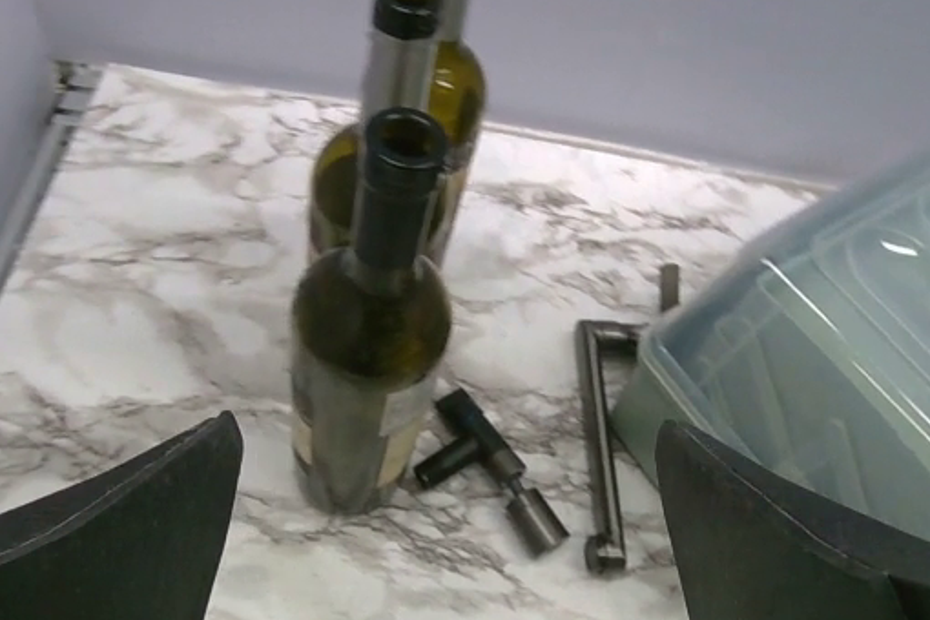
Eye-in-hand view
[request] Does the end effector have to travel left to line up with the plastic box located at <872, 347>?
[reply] no
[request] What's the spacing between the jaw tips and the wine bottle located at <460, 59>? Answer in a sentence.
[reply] The gap from the gripper tips to the wine bottle located at <460, 59> is around 301 mm.
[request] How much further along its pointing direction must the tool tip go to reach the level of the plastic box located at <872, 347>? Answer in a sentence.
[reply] The approach-axis offset between the TCP and the plastic box located at <872, 347> is 142 mm.
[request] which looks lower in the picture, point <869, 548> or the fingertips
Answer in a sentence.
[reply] Point <869, 548> is lower in the picture.
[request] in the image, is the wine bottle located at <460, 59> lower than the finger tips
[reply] No.
